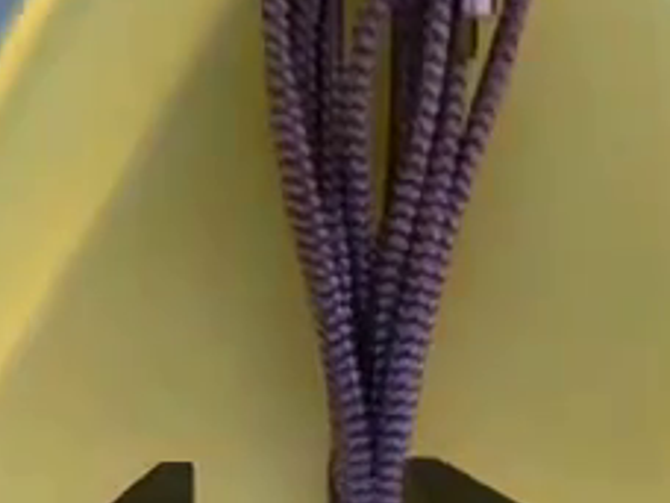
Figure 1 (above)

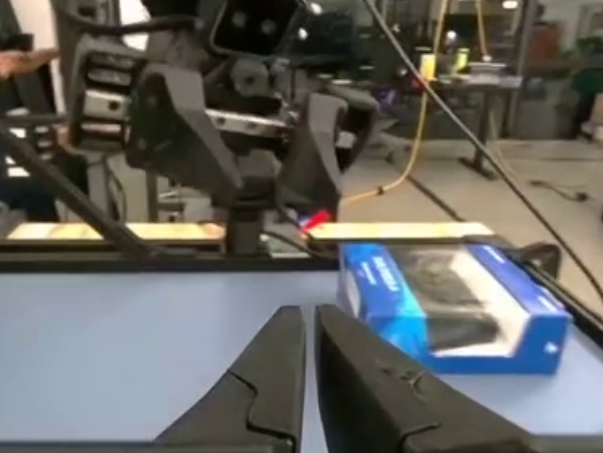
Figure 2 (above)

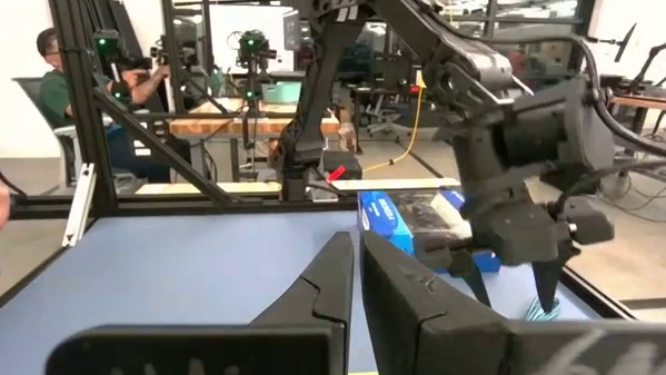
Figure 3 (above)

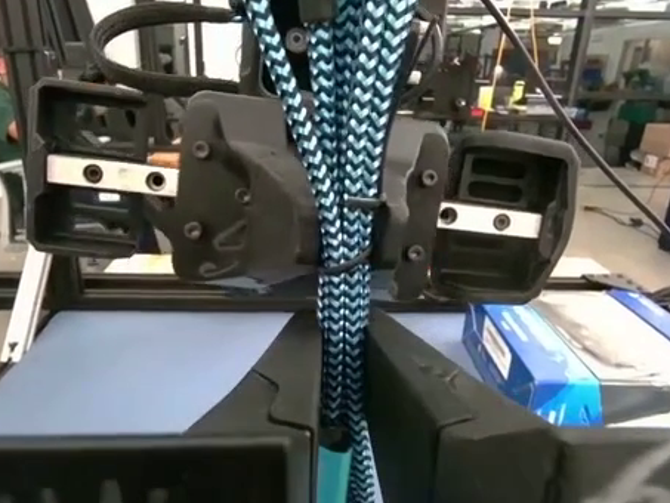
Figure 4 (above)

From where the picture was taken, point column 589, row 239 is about 309 centimeters away.
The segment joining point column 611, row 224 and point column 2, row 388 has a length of 369 centimeters.
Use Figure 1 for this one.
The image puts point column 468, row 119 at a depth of 13 centimeters.
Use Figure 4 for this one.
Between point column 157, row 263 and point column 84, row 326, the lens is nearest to point column 84, row 326.
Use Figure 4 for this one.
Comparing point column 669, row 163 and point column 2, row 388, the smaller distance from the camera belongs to point column 2, row 388.
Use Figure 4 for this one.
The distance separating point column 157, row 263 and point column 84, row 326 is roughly 17 centimeters.
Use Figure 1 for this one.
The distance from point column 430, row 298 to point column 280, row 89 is 3 centimeters.
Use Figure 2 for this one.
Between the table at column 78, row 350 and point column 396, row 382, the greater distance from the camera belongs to the table at column 78, row 350.
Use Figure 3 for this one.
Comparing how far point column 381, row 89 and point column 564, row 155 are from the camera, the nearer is point column 564, row 155.
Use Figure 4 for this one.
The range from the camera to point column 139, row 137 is 16 centimeters.
